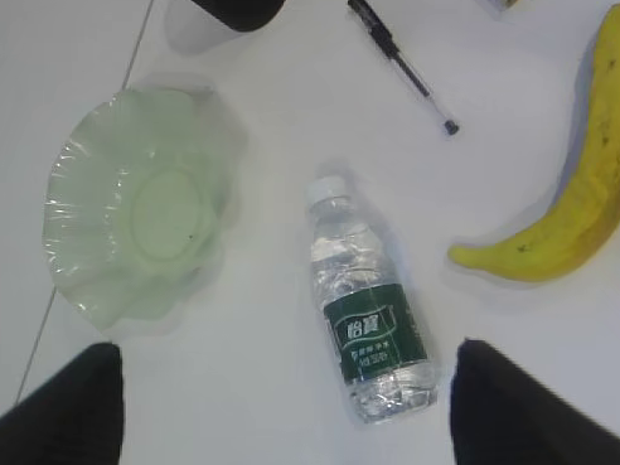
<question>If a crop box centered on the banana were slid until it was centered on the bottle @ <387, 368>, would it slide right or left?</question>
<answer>left</answer>
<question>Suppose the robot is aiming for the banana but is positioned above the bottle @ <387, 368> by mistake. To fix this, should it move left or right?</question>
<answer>right</answer>
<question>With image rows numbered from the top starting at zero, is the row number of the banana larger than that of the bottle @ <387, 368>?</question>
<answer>no</answer>
